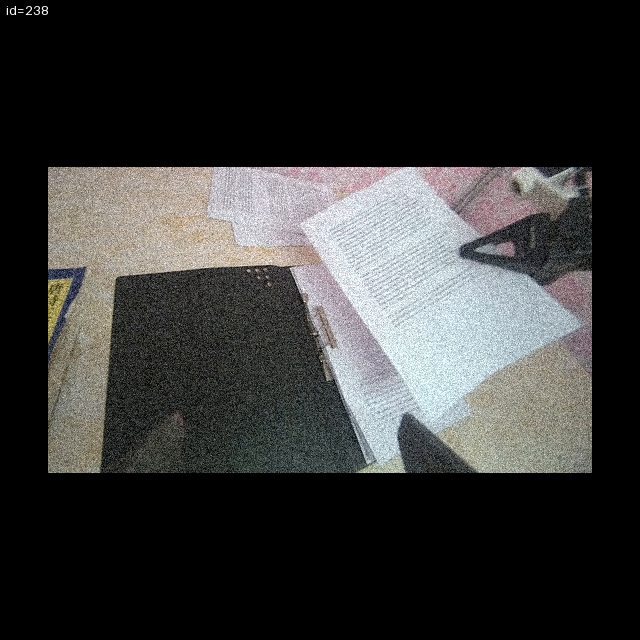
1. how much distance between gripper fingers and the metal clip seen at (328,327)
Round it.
26 cm.
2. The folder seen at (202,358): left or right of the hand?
Left.
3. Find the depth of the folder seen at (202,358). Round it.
29 cm.
